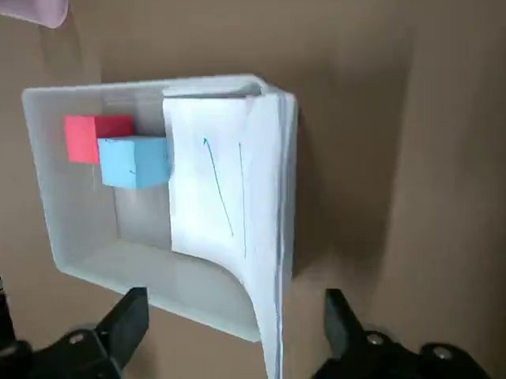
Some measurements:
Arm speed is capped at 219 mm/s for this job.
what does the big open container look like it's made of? White or translucent plastic
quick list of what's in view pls White bin, red cube, light blue cube, white sheet with pen lines, black gripper fingers, pink item at corner
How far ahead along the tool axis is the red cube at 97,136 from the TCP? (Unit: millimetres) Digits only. 240
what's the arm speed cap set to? 219 mm/s
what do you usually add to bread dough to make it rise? Yeast
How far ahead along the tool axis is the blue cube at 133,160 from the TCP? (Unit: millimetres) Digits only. 217
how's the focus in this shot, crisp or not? A bit soft and grainy
